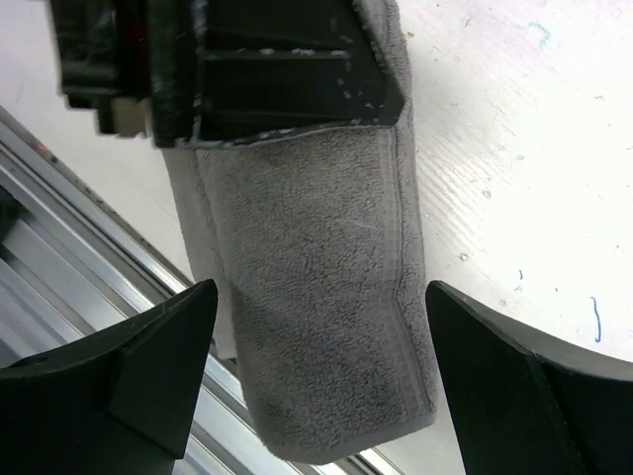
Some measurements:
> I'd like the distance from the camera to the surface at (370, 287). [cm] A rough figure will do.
14 cm.
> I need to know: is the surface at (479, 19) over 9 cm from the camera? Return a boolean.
True
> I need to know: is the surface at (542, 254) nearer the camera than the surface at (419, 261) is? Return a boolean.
False
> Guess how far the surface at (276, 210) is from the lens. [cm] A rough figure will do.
14 cm.
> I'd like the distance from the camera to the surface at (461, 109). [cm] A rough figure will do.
20 cm.
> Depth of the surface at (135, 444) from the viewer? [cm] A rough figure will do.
9 cm.
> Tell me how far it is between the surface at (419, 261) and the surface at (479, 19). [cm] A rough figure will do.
14 cm.
